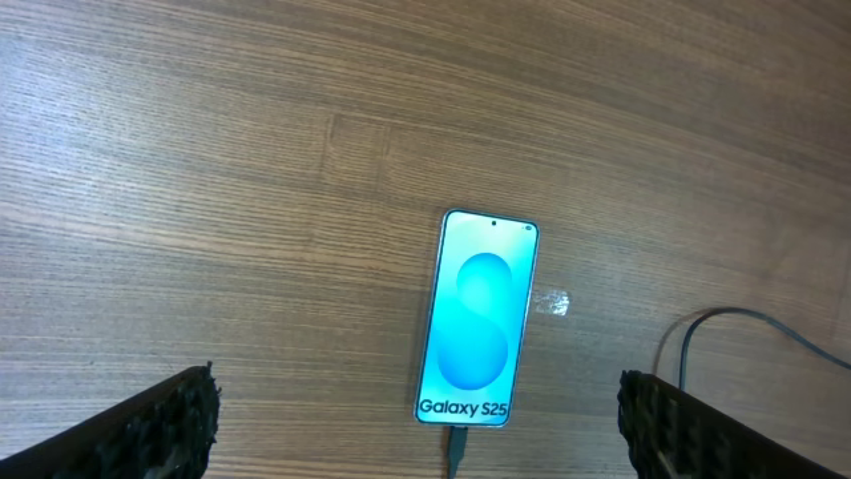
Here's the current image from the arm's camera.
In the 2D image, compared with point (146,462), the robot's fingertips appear higher.
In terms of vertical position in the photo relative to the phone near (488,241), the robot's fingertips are further down.
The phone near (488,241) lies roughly 0.21 meters from the fingertips.
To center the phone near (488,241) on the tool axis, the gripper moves 0.04 meters right and 0.06 meters down.
